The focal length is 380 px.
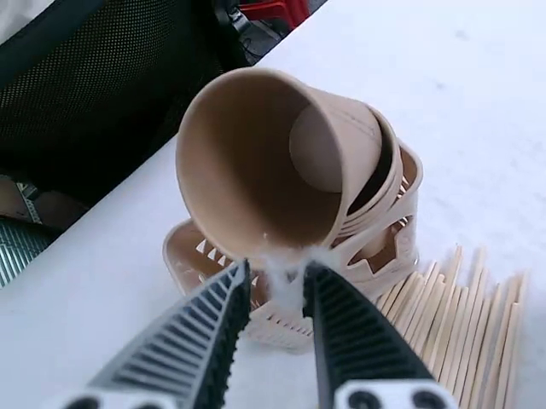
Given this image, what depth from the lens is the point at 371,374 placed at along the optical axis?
0.273 ft

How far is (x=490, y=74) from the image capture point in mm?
390

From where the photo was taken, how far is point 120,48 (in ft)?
1.491

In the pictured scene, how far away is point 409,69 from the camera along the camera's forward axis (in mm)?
421

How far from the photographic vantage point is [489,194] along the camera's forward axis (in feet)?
1.128

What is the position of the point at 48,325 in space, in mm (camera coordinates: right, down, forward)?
(-251, 133, 430)

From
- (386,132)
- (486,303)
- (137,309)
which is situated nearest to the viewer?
(386,132)

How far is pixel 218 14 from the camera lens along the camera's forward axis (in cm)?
61.1

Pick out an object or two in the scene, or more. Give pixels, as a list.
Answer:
- leaning paper cup [257,163]

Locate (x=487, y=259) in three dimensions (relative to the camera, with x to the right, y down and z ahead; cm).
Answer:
(17.9, 4.5, 32.3)

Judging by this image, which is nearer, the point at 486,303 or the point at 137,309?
the point at 486,303

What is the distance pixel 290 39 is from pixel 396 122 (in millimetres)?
187

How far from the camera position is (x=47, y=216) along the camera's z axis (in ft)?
3.989

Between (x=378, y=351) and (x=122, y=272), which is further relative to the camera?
(x=122, y=272)

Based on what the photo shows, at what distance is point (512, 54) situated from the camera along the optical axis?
39.1 centimetres

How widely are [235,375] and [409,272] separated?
0.179 m

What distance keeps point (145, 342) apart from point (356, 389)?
0.049m

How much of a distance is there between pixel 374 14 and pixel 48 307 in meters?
0.513
